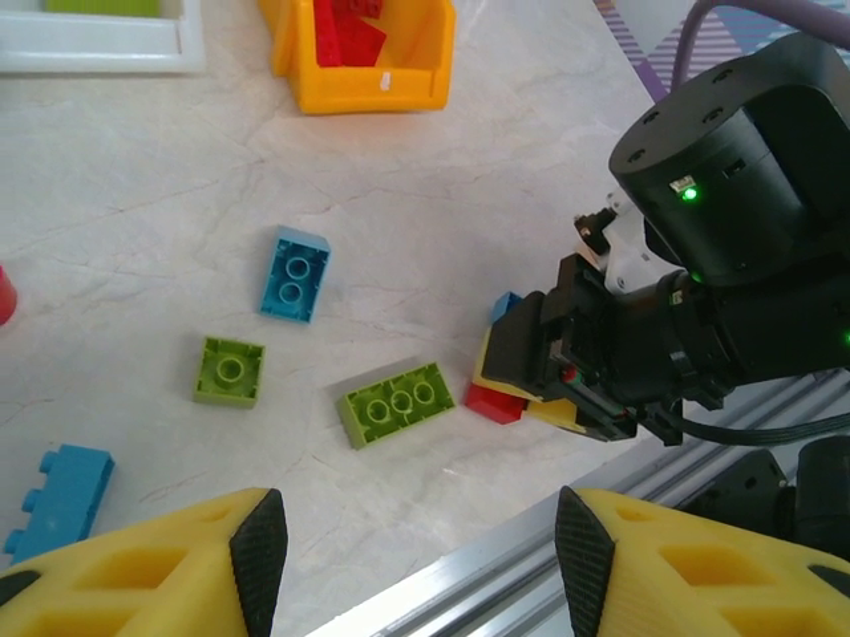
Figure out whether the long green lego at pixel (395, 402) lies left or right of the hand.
Left.
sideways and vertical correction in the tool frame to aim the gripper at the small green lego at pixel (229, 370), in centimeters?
Left by 10.1 centimeters, down by 7.4 centimeters.
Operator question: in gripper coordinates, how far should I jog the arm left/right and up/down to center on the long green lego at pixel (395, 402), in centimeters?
Left by 1.4 centimeters, down by 11.0 centimeters.
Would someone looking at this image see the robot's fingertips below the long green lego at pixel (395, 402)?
Yes.
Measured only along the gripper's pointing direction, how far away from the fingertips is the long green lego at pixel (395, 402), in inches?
7.6 inches.
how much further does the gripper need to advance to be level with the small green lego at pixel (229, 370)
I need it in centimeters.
17.0 centimeters.
